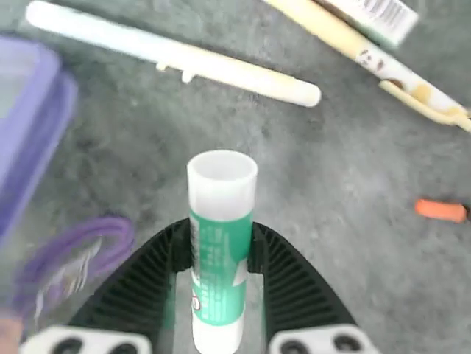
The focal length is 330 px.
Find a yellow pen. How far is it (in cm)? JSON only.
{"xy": [368, 63], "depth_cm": 16.2}
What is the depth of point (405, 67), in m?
0.165
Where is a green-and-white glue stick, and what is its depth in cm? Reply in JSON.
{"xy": [218, 228], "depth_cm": 11.2}
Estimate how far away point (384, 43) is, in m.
0.160
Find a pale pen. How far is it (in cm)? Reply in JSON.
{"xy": [168, 55], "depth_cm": 15.9}
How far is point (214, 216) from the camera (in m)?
0.110
